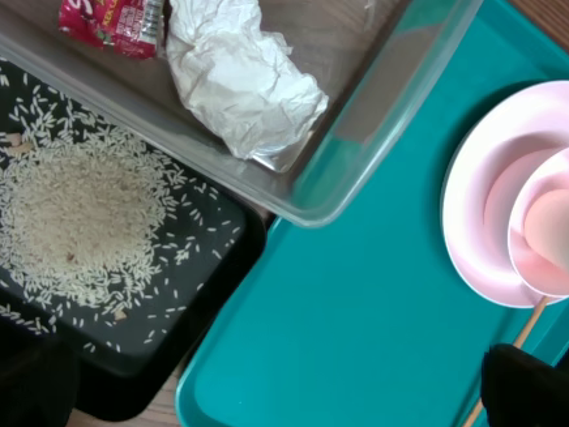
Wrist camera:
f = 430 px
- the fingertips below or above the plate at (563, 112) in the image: below
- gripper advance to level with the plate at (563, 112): 259 mm
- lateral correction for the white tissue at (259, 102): left
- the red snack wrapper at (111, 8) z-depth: 257 mm
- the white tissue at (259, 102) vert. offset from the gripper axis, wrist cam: 17 mm up
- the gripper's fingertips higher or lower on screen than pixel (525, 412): higher
